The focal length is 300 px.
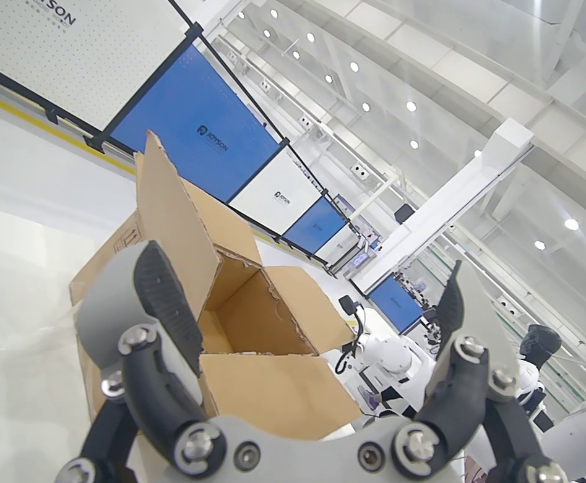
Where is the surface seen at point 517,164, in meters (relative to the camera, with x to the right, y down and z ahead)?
(5.756, -1.998, 7.151)

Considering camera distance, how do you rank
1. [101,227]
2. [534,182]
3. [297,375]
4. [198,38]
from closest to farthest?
1. [297,375]
2. [101,227]
3. [198,38]
4. [534,182]

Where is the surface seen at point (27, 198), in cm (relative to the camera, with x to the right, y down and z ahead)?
(-123.5, -20.2, 138.5)

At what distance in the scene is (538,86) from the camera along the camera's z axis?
6.843 meters

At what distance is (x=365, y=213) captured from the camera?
30.760ft

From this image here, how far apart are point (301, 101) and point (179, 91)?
8.374 m

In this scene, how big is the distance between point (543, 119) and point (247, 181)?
25.143 ft

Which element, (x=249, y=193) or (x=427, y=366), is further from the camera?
(x=249, y=193)

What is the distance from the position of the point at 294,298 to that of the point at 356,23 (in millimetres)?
10997

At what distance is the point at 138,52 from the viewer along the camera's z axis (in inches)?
80.35

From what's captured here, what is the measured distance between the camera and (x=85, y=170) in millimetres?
1951

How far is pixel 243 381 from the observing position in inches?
12.62

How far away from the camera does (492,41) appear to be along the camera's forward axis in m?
7.307

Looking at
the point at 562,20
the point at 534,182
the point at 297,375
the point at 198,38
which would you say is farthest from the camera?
the point at 534,182

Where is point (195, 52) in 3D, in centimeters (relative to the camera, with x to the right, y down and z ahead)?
(-73.8, -142.1, 224.7)

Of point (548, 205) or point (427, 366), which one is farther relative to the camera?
point (548, 205)

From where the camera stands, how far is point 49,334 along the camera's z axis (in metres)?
0.364

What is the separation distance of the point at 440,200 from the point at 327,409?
27.805 feet

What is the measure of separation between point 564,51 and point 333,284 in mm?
8150

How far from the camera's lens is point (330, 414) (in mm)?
400

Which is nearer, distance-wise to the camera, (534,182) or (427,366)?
(427,366)

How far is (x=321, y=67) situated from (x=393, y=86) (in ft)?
8.880

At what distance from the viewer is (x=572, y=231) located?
7243mm
